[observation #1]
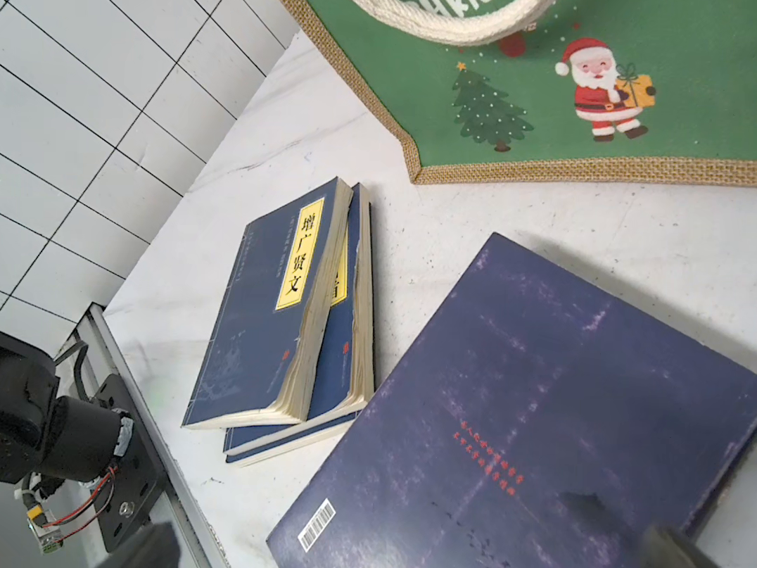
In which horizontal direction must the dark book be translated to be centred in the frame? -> right
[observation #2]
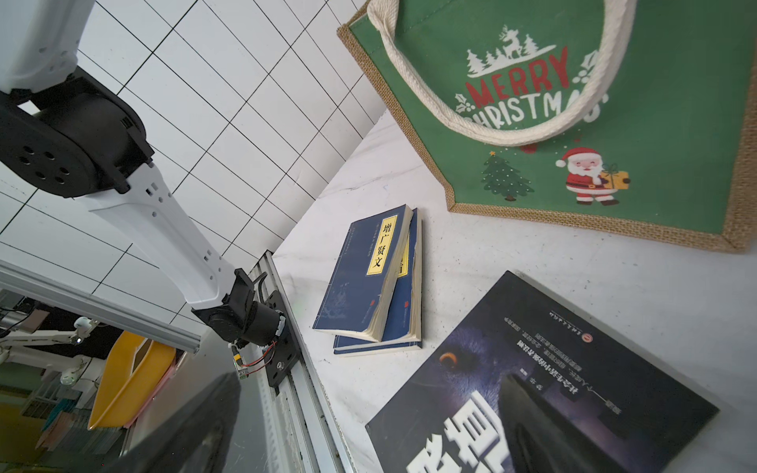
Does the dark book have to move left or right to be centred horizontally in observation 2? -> left
